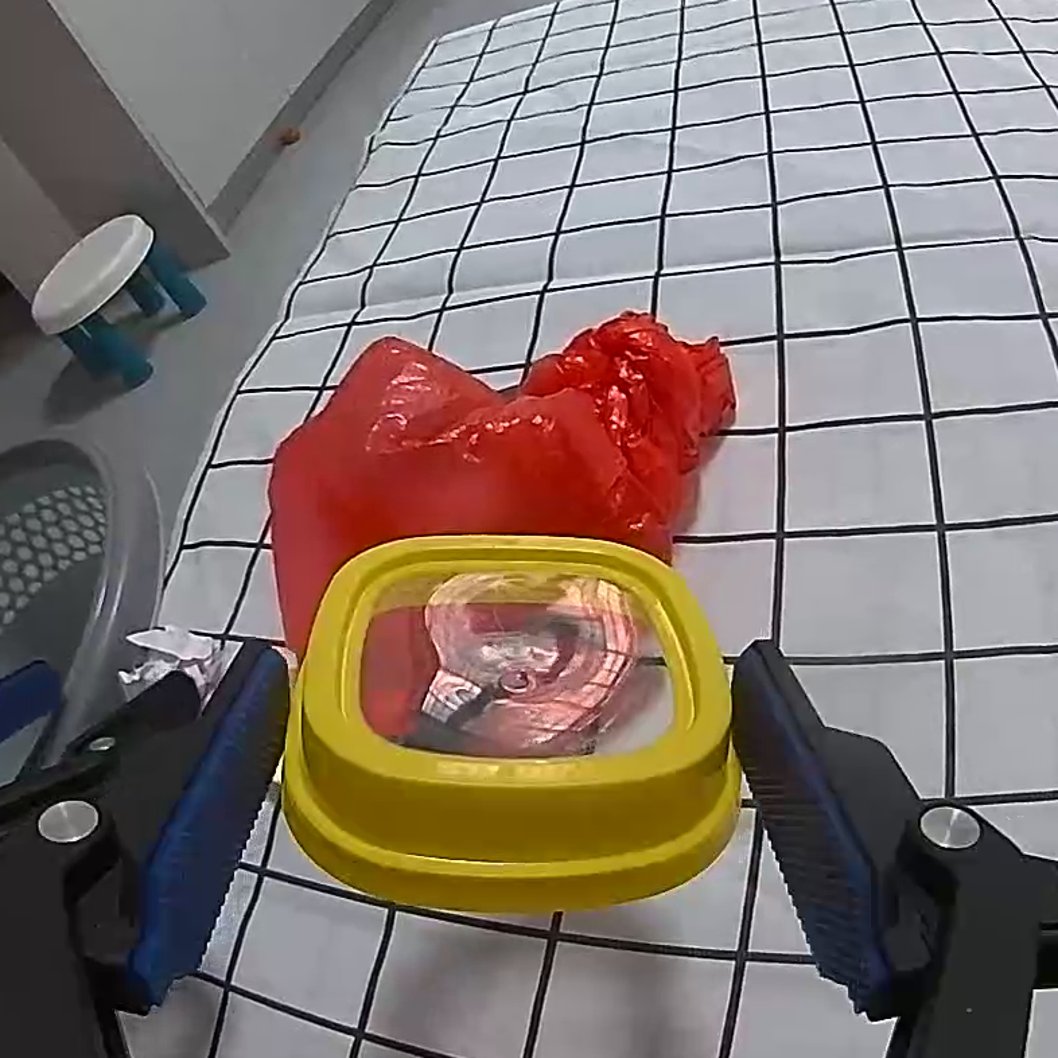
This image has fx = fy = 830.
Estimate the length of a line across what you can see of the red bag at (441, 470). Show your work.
True span ≈ 14.1 cm
Edge pixels: (271, 514), (733, 395)
Apparent span = sqrt((733 - 271)^2 + (514 - 395)^2) = 477 px
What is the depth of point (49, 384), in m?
1.503
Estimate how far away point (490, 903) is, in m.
0.099
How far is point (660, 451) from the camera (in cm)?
21.2
